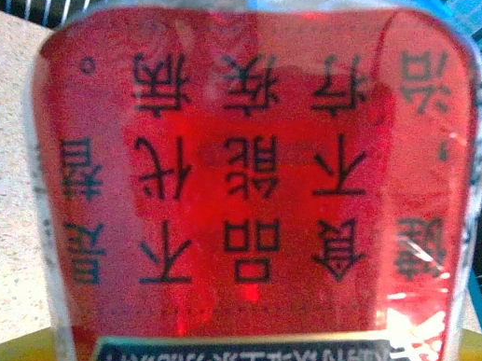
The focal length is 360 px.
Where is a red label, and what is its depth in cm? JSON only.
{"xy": [255, 172], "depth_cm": 5.7}
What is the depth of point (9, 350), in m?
0.072
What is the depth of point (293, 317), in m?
0.058
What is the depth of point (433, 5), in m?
0.470
